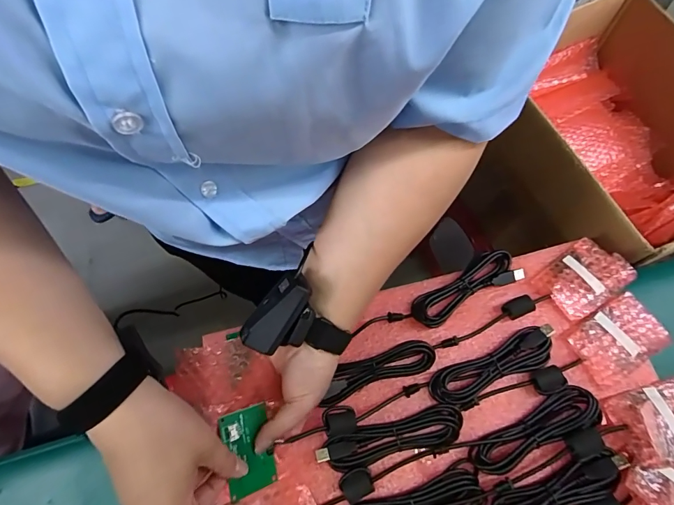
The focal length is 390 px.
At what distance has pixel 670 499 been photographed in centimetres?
36.8

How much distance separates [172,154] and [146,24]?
0.216 ft

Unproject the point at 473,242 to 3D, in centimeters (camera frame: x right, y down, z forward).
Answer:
(31.3, -2.3, 90.2)

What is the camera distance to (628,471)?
390 mm

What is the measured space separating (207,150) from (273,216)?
0.111m

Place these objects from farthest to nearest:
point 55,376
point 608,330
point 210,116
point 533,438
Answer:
point 608,330
point 533,438
point 55,376
point 210,116

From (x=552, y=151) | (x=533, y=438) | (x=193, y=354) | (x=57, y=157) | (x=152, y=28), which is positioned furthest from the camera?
(x=552, y=151)

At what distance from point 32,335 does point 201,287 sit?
2.960ft

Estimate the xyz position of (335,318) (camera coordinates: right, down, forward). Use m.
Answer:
(-0.001, 0.058, 0.343)

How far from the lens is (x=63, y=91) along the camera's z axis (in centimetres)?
14.9

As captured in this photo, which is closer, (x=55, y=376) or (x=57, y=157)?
(x=57, y=157)

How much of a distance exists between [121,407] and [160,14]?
0.244 m

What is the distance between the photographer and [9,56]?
0.445 feet

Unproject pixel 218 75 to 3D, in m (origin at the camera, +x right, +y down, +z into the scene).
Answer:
(-0.046, -0.068, 0.152)

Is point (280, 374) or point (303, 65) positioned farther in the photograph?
point (280, 374)

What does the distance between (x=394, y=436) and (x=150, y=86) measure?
400 millimetres

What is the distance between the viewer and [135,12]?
13.3 centimetres

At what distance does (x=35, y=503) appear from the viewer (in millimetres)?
434

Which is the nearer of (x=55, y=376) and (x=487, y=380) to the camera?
(x=55, y=376)

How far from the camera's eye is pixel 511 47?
227mm

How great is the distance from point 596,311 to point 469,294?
0.148 metres

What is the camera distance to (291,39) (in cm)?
14.4

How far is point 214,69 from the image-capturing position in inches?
5.88
